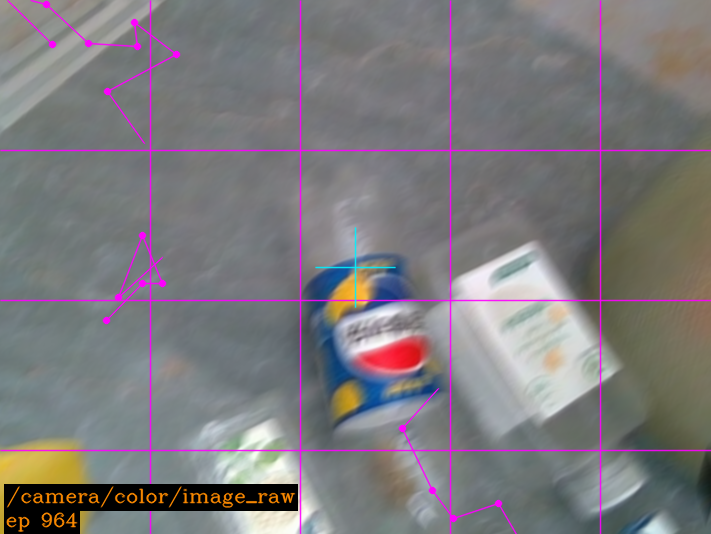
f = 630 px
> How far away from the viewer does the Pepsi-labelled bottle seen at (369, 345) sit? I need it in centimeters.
Approx. 31.5 centimetres.
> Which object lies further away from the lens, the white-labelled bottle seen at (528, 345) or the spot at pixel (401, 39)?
The spot at pixel (401, 39).
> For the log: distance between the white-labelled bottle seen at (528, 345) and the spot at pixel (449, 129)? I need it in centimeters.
Approx. 19.2 centimetres.
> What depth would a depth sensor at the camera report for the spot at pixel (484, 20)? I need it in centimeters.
Approx. 53.3 centimetres.
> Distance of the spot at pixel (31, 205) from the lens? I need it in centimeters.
Approx. 36.9 centimetres.
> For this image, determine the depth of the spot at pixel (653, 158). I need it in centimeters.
Approx. 50.3 centimetres.
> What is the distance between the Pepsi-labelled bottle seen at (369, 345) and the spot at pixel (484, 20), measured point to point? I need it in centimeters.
Approx. 35.0 centimetres.
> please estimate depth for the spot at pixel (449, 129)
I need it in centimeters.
Approx. 46.6 centimetres.
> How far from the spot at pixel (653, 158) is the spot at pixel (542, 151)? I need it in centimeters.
Approx. 10.4 centimetres.
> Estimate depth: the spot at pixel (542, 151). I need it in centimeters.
Approx. 47.7 centimetres.
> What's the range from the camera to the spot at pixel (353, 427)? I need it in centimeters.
Approx. 31.0 centimetres.
